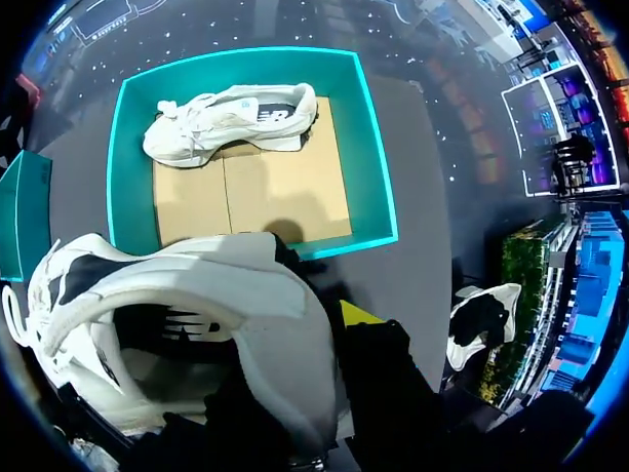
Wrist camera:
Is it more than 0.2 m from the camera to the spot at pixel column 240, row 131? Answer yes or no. yes
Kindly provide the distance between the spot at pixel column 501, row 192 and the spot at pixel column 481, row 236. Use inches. 24.3 in
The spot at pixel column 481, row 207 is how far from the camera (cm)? 144.2 cm
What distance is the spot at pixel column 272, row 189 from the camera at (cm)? 36.1 cm
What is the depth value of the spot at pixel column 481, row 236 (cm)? 145.4 cm
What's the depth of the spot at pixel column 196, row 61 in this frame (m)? 0.197 m
